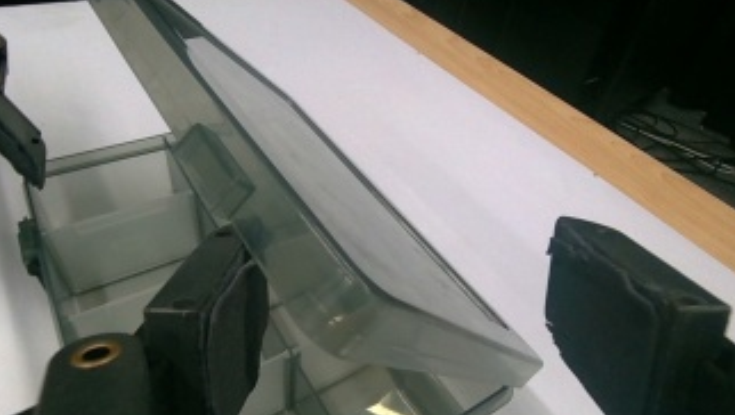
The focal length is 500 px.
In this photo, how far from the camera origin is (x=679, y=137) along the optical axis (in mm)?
1695

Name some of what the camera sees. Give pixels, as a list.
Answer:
- lid [338, 231]

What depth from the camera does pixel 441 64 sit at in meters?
0.489

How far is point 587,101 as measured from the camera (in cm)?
151.8

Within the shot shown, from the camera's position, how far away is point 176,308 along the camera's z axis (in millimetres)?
63

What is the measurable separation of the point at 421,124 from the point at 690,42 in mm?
1734

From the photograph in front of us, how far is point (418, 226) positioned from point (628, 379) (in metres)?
0.217

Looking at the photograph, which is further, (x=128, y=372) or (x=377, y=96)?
(x=377, y=96)

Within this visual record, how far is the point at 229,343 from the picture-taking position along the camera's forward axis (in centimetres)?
7.2

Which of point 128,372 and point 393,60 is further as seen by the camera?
point 393,60

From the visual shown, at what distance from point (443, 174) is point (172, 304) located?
27.8cm

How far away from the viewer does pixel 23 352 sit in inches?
8.00

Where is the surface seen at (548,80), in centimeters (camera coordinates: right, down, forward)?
(54.1, -37.8, 149.3)

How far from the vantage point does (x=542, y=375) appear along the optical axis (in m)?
0.227

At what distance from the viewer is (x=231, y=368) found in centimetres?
7.3

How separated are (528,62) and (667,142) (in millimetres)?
582

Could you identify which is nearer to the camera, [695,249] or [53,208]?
[53,208]

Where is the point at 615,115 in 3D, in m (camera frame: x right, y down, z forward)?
(0.795, -0.297, 1.603)
